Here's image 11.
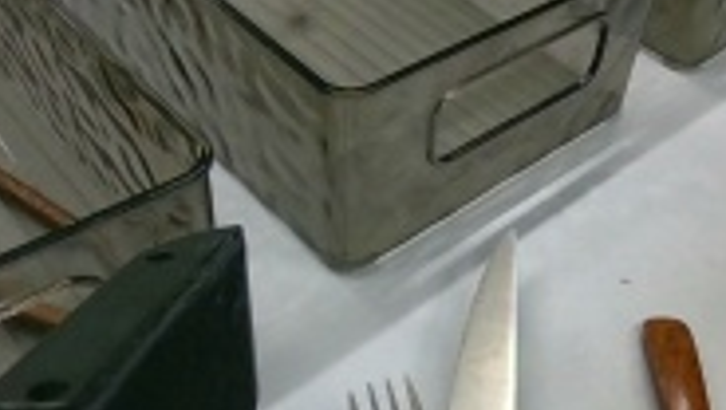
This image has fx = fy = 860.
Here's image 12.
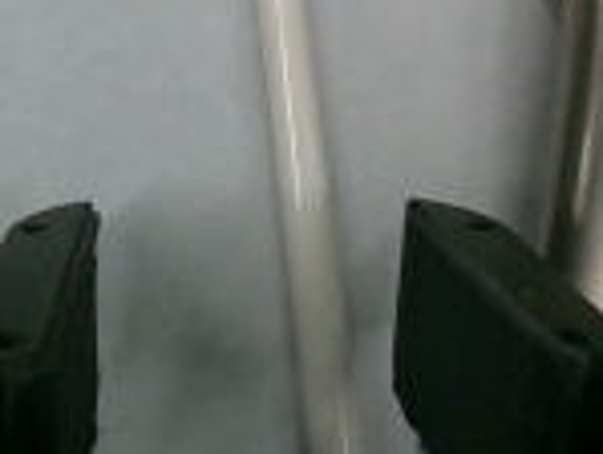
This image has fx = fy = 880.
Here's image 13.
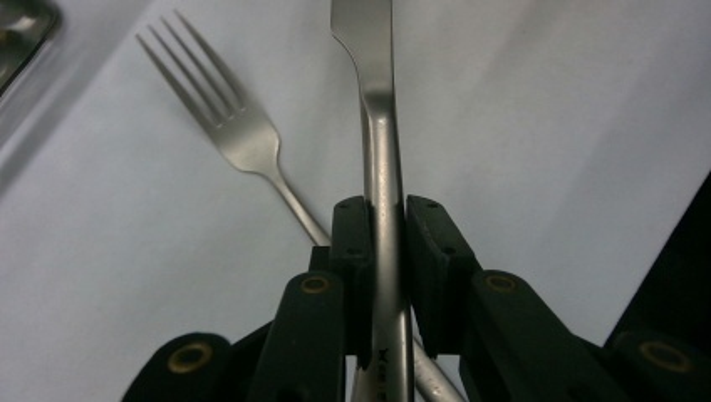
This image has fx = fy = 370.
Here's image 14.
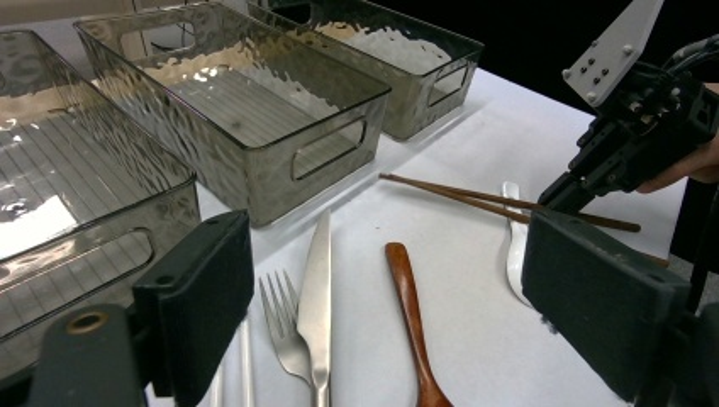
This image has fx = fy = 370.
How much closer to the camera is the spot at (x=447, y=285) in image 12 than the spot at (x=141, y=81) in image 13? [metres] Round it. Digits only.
0.06
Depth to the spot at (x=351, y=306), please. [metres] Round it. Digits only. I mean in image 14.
0.25
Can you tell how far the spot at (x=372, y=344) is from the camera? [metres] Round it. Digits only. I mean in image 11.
0.27
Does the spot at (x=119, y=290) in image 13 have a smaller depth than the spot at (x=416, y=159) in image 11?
yes
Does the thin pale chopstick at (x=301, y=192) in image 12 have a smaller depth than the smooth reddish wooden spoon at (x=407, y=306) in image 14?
yes
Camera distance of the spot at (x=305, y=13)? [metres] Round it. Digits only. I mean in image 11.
0.39
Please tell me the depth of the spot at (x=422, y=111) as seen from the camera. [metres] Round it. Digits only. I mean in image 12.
0.12
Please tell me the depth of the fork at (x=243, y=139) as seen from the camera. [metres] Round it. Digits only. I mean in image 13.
0.15
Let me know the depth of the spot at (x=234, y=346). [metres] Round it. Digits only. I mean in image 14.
0.22
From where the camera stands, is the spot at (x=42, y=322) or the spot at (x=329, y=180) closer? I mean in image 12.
spot at (x=42, y=322)
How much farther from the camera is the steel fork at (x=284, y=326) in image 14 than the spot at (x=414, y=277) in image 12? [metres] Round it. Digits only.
0.13
